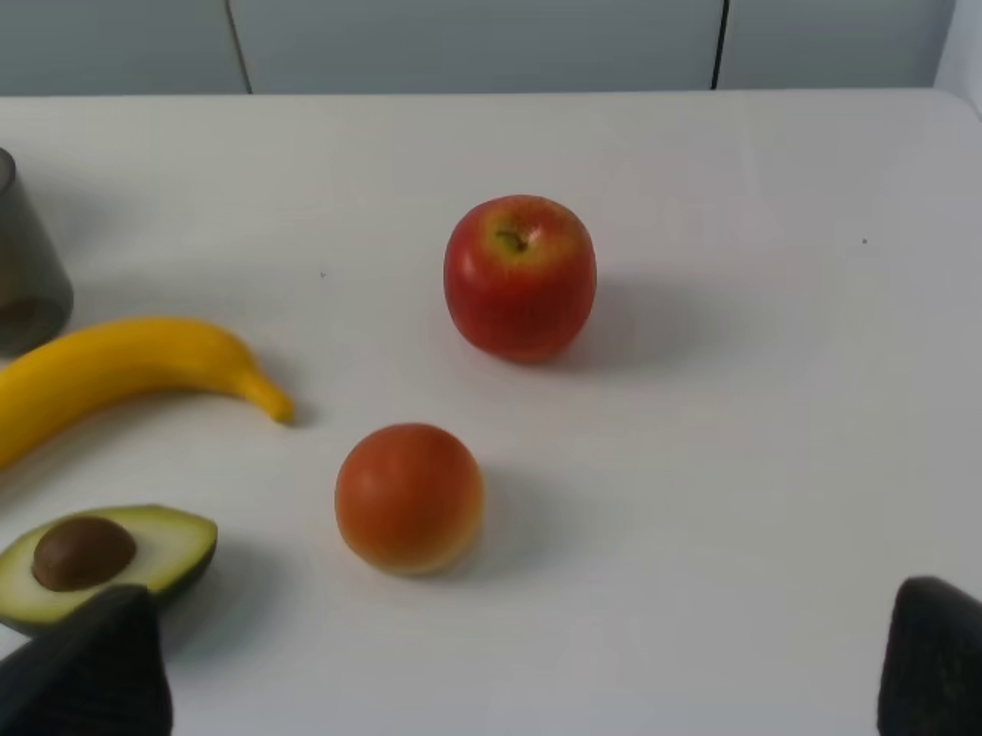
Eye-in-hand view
Q1. If the picture were rotated 90 degrees to the right, would the banana located at <97, 367> sit above or below the apple located at <519, 261>?
A1. above

Q2. To bring the banana located at <97, 367> horizontally closer to the apple located at <519, 261>, is moving it rightward in the image the wrong way?
A2. no

